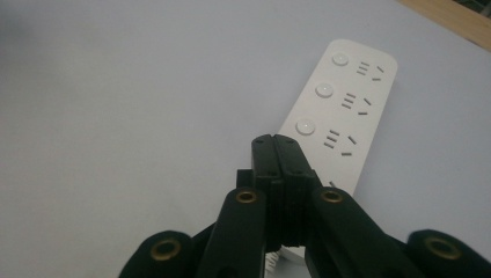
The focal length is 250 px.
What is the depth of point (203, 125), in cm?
23.3
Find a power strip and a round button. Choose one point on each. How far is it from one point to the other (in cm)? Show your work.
Power strip: pixel (332, 118), depth ≈ 20.0 cm
Round button: pixel (306, 125), depth ≈ 19.6 cm
Offset in the image plane ≈ 2.3 cm
Depth offset = 20.0 - 19.6 = 0.4 cm
Total distance = √(offset in the image plane² + depth offset²) = √(2.3² + 0.4²) = 2.3 cm
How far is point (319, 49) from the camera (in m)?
0.284
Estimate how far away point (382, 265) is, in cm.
4.7
